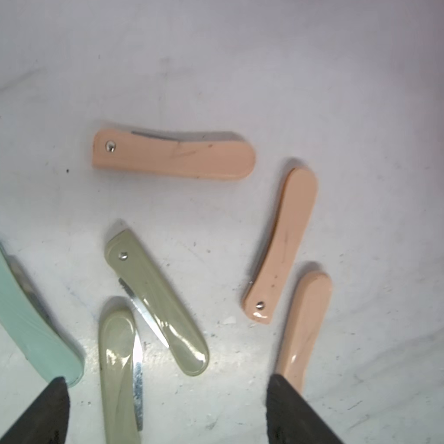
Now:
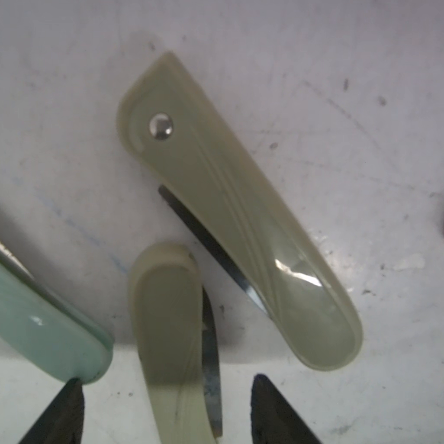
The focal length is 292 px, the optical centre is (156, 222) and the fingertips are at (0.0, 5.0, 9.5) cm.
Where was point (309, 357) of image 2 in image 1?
[186, 368]
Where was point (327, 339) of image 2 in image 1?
[194, 359]
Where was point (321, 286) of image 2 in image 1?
[189, 329]
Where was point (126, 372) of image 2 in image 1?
[89, 386]
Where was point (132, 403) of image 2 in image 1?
[89, 410]
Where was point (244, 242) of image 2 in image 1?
[155, 306]
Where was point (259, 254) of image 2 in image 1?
[162, 313]
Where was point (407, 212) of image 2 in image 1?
[224, 296]
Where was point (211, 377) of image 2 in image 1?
[137, 386]
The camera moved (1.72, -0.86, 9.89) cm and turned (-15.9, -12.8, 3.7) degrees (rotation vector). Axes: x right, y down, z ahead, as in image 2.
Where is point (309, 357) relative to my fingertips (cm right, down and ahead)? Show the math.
Match in image 1: (186, 368)
Lens distortion: small, but non-square pixels can throw off triangulation
Depth ~ 9.3 cm
Right of the camera ~ 4.9 cm
Down from the camera ~ 4.0 cm
From the fingertips = (right, down, depth) - fingertips = (4.9, 4.0, 9.3) - (0.0, 5.0, 9.5) = (4.9, -1.0, -0.2) cm
Would closing now pinch that exact spot? maybe
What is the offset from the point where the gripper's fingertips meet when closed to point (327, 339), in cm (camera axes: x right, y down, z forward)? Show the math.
Match in image 1: (194, 359)
Lens distortion: small, but non-square pixels can throw off triangulation
Depth ~ 9.0 cm
Right of the camera ~ 5.3 cm
Down from the camera ~ 3.4 cm
From the fingertips = (right, down, depth) - fingertips = (5.3, 3.4, 9.0) - (0.0, 5.0, 9.5) = (5.3, -1.6, -0.5) cm
Would closing now pinch that exact spot? no
